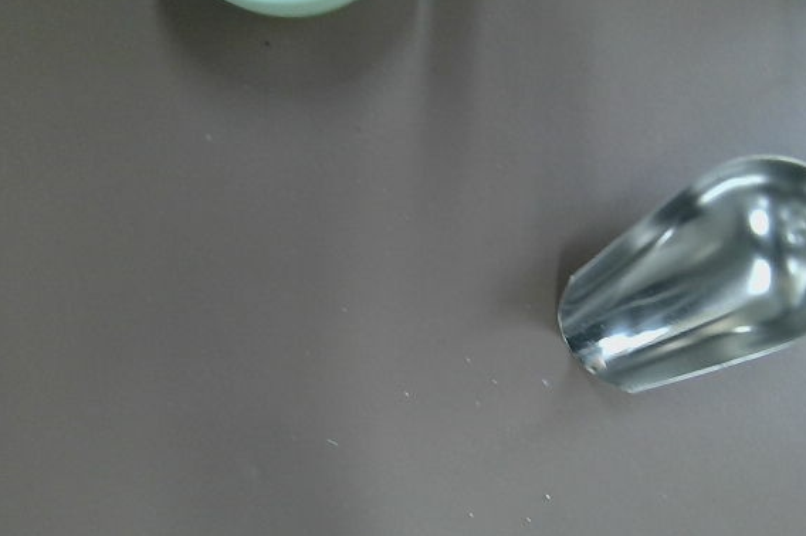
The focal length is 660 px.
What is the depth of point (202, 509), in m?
0.347
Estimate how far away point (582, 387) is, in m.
0.360
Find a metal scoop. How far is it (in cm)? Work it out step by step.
Pixel: (745, 261)
Edges: (691, 186), (798, 336)
Size in the image = sqrt((798 - 691)^2 + (336 - 186)^2) = 184 px
Real size: about 9.5 cm
Distance from the camera = focal length * real size / size in the image = 660 * 9.5 / 184 = 34.1 cm
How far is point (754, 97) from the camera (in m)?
0.363
